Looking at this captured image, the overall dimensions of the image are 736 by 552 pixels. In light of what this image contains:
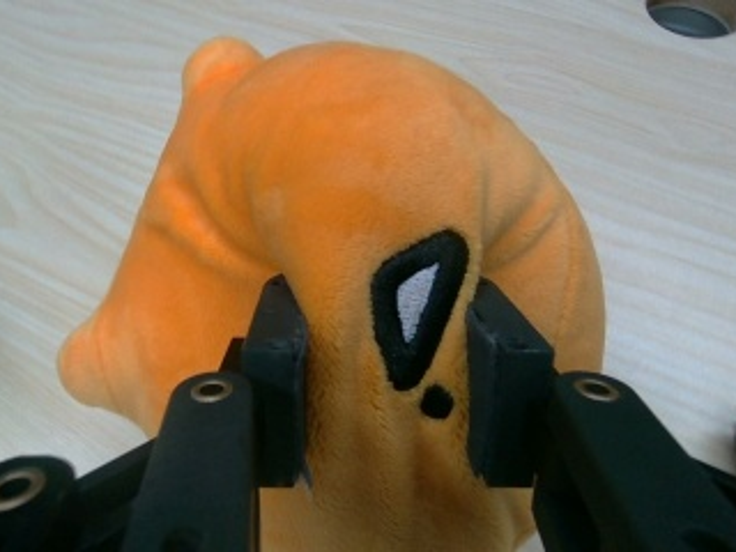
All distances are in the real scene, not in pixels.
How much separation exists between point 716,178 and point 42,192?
324 millimetres

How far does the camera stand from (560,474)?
2.71 inches

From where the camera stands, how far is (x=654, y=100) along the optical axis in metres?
0.256

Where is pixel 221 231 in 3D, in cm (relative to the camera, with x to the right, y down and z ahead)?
(-3.0, -0.9, 10.0)

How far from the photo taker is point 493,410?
74 mm

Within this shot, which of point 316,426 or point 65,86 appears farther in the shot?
point 65,86

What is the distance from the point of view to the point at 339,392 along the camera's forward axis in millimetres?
80

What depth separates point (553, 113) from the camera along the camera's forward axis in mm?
254

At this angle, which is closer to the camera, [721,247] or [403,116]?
[403,116]

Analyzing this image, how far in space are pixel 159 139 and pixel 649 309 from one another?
0.244 metres

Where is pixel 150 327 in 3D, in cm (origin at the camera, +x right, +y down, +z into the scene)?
(-4.8, 1.1, 10.7)

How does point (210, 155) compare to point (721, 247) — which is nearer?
point (210, 155)

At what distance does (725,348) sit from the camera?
0.199 meters

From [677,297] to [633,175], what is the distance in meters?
0.061

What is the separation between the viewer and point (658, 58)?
0.268 metres

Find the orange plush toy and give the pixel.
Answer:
[353, 265]

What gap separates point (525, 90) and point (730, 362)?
154 mm

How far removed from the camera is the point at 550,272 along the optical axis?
97 millimetres
